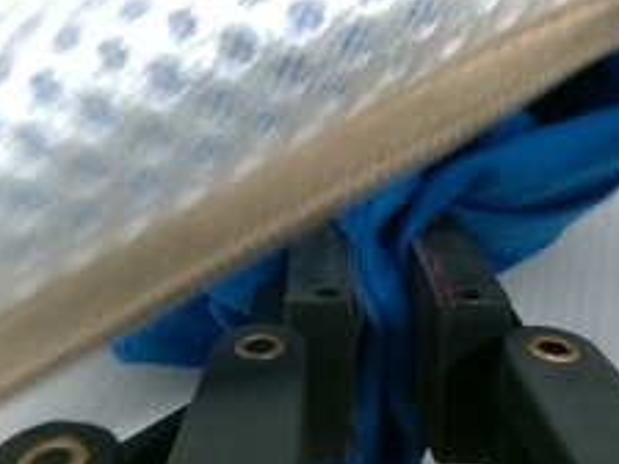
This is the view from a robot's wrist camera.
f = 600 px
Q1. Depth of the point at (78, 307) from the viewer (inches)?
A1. Around 2.9 inches.

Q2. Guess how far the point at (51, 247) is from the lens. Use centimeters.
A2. 6.3 centimeters.

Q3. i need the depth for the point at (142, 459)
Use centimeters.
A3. Close to 6.0 centimeters.

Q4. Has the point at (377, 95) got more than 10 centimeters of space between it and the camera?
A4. No

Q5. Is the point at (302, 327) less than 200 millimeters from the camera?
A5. Yes

